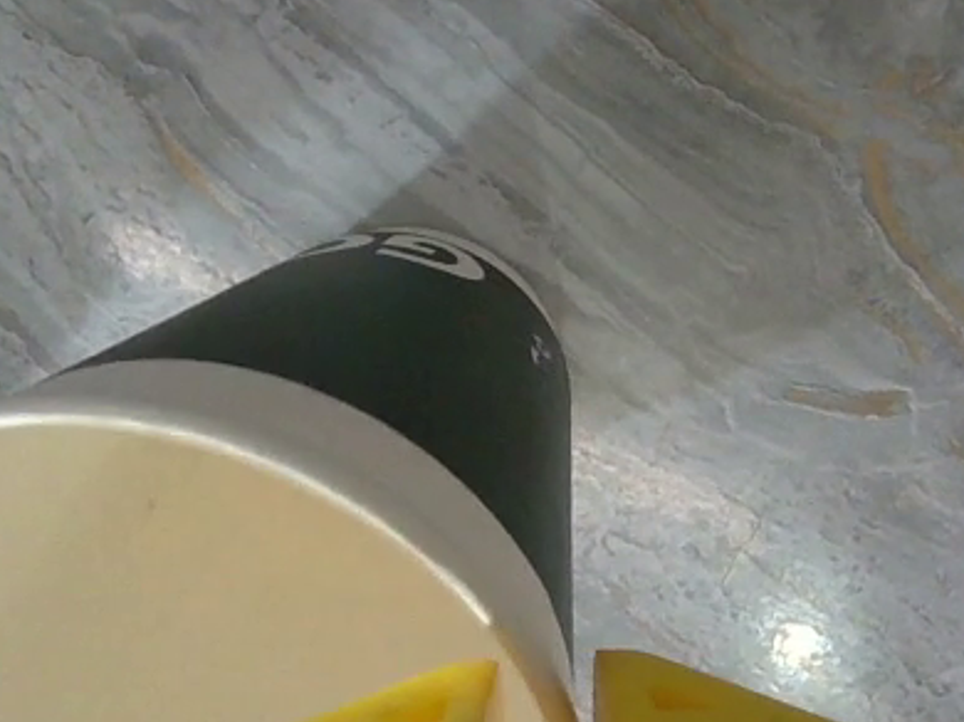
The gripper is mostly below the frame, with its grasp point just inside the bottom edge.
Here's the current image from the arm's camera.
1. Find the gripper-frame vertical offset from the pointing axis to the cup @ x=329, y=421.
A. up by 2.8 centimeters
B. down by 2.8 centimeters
A
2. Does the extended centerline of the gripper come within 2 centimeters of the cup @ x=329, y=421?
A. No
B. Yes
A
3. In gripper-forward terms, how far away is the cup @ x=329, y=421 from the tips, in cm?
0.6 centimeters
